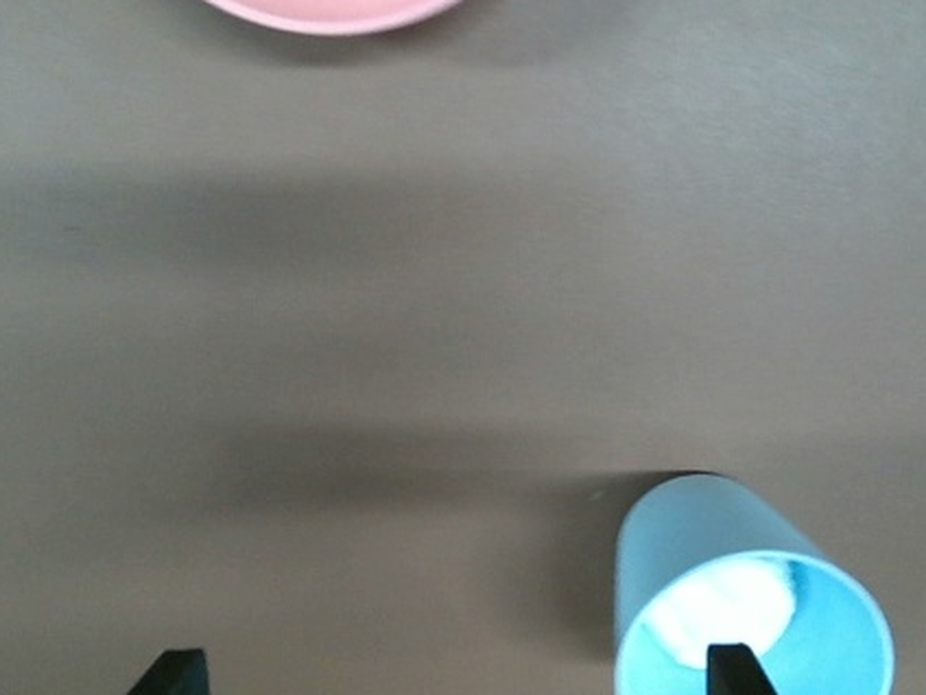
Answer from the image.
- Give the horizontal offset in the image from the fingertips to the paler blue cup seen at (822, 656). Tell me briefly.
- 10.8 cm right, approximately.
- vertical gripper-frame offset to the paler blue cup seen at (822, 656)? Tell me briefly.
- Looks like 4.9 cm down.
- Along the gripper's forward direction, how far do the fingertips have left to the paler blue cup seen at (822, 656)? Tell me briefly.
- 9.5 cm more.
